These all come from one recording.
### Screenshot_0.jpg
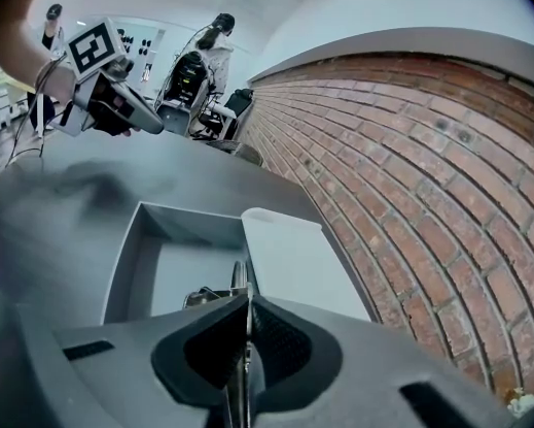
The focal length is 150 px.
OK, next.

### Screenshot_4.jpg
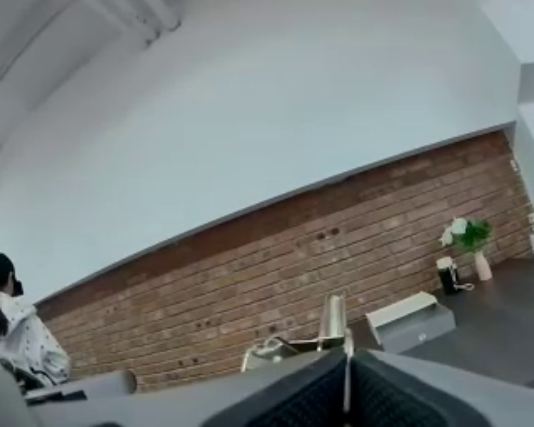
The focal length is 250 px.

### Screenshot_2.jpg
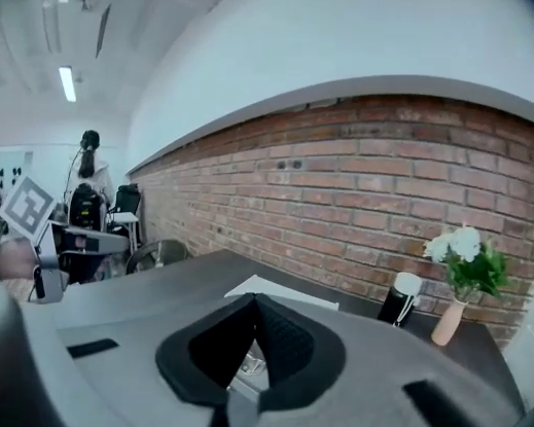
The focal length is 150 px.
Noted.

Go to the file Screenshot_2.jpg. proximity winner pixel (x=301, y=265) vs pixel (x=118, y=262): pixel (x=301, y=265)
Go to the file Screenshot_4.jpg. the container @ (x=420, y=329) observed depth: 59.1 centimetres
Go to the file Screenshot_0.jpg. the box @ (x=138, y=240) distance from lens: 13.6 centimetres
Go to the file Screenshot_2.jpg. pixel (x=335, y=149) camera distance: 50.6 centimetres
